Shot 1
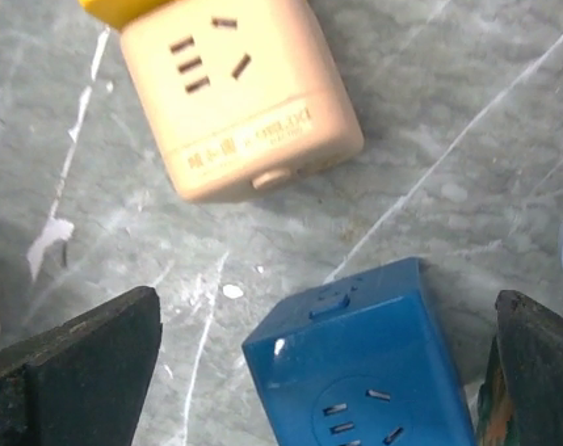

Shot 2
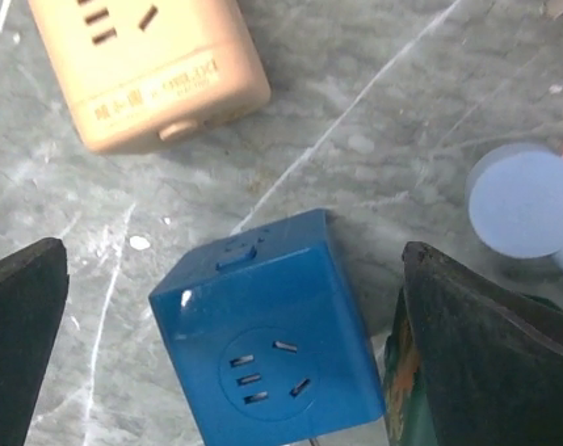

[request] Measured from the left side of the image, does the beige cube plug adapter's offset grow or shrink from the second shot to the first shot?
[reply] Grow.
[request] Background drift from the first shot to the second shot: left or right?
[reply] Left.
